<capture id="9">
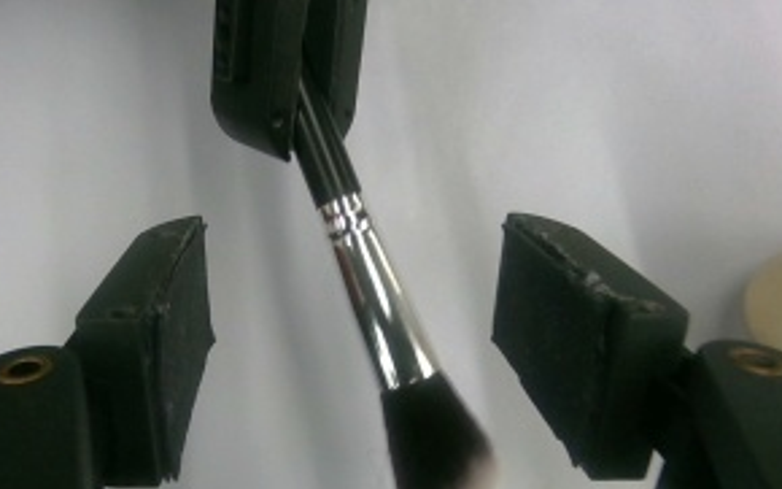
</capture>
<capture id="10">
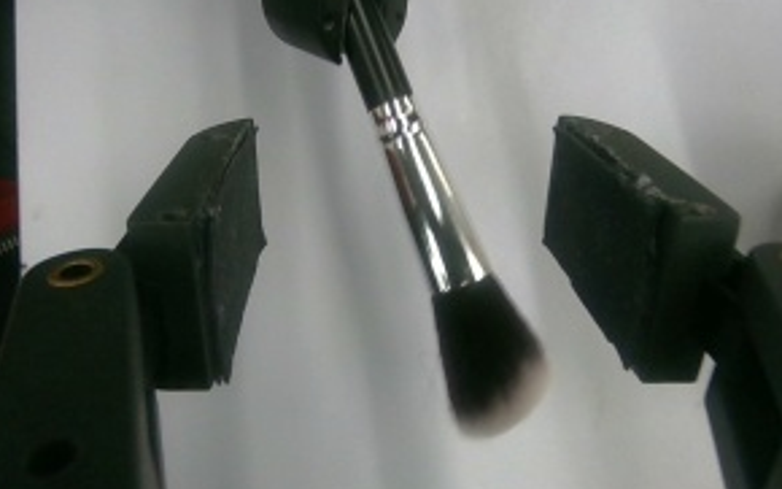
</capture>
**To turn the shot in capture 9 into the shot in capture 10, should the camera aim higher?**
no

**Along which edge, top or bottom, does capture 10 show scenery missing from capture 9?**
bottom

